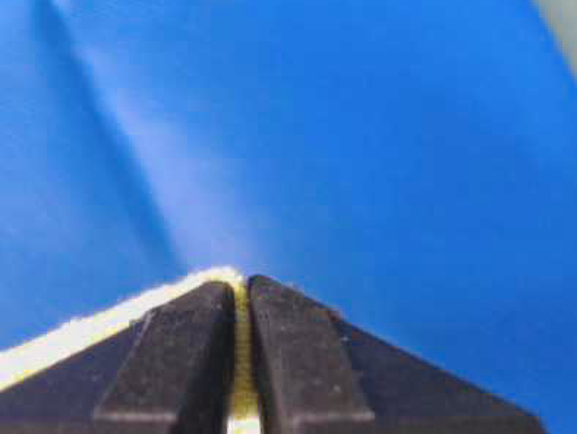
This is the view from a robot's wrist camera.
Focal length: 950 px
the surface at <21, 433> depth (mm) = 81
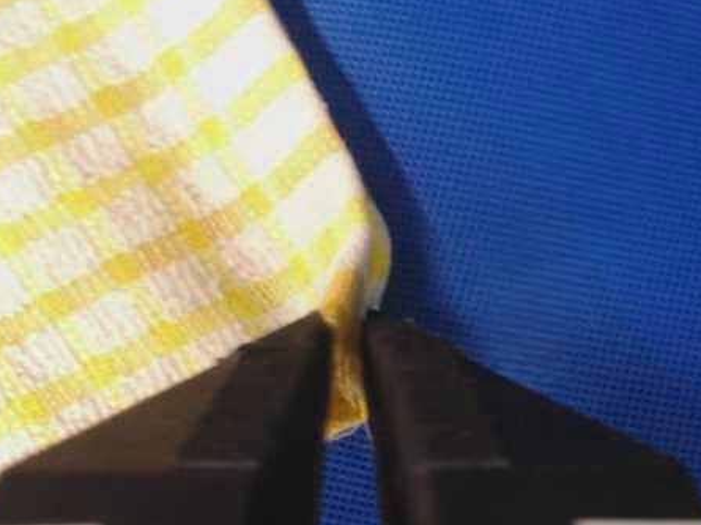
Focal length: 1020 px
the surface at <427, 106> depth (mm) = 184
